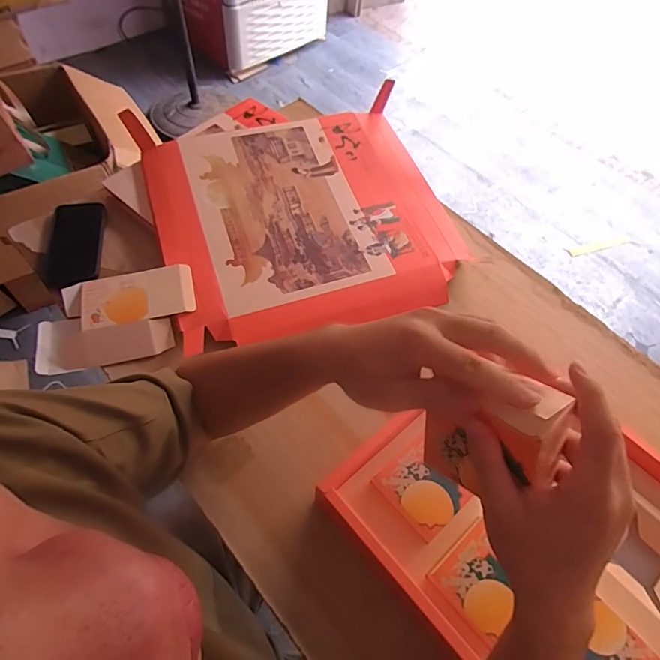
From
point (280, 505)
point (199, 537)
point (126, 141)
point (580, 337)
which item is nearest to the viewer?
point (280, 505)

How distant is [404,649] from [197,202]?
2.151 feet

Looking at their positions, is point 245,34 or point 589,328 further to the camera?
point 245,34

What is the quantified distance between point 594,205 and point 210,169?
80.62 inches

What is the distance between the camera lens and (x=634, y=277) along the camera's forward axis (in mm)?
1988

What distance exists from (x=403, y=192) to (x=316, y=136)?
0.20 metres

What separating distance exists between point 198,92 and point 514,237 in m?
1.59

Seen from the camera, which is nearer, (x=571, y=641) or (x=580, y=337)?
(x=571, y=641)

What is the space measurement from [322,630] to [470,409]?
0.31 m

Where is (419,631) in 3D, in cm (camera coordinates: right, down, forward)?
(9.1, 30.7, 46.8)

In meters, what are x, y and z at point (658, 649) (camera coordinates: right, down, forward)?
(0.321, 0.312, 0.448)

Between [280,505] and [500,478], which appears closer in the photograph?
[500,478]

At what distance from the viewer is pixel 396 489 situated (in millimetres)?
503

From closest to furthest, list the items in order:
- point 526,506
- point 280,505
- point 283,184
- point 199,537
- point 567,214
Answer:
point 526,506, point 280,505, point 199,537, point 283,184, point 567,214

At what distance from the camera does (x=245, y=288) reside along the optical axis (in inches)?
26.36

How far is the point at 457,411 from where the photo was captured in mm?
319

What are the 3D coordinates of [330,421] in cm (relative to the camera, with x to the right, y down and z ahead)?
(0.0, 11.4, 56.8)

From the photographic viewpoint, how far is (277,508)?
1.736 ft

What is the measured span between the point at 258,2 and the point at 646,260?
86.62 inches

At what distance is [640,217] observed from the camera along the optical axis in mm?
2175

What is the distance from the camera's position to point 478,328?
321mm

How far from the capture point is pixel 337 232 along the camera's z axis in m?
0.74

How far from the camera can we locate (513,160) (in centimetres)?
229.1
